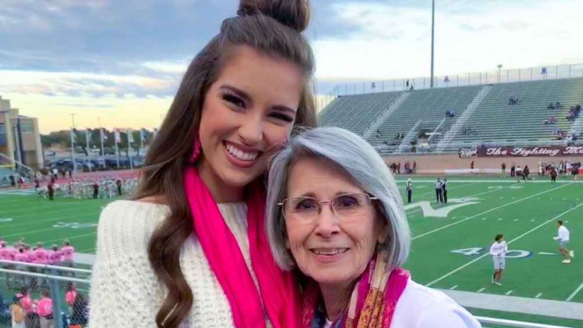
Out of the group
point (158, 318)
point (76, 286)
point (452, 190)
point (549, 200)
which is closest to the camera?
point (158, 318)

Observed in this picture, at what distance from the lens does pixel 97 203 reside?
76.3ft

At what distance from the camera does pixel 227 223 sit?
1.42 m

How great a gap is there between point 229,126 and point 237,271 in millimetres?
363

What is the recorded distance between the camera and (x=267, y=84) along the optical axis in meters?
1.32

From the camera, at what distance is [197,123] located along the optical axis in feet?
4.60

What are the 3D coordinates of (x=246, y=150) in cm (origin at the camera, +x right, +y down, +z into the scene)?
(-12, -3, 136)

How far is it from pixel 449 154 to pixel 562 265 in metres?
23.8

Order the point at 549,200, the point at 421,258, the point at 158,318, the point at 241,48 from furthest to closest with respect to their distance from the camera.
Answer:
the point at 549,200 → the point at 421,258 → the point at 241,48 → the point at 158,318

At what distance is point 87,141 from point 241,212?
48.9 m

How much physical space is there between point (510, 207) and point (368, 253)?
16.9 m

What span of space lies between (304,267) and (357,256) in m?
0.14

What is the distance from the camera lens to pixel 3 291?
198 inches

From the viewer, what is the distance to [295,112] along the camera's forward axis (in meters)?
1.42

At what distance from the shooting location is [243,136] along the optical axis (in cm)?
132

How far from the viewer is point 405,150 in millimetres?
35188

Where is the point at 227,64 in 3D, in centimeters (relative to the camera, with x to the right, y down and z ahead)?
(-16, -25, 134)

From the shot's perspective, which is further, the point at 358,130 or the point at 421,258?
the point at 358,130

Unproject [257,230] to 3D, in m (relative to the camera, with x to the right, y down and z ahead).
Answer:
(-0.10, 0.19, 1.48)

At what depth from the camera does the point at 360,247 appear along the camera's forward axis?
4.24ft

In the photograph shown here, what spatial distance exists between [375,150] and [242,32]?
460mm

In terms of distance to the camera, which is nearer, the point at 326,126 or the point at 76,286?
the point at 326,126

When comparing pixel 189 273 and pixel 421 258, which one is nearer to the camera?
pixel 189 273
